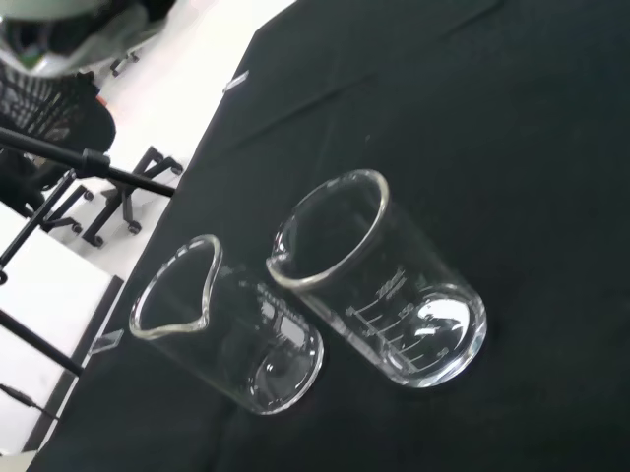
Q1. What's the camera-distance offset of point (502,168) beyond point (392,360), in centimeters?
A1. Around 8.0cm.

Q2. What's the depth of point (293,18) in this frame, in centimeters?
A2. Around 83.4cm.

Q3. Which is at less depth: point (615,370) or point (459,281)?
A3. Point (615,370).

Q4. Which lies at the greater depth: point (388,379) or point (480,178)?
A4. Point (480,178).

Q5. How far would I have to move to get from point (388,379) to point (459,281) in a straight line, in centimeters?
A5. Around 6.6cm.

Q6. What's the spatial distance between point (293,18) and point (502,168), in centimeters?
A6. Around 55.4cm.

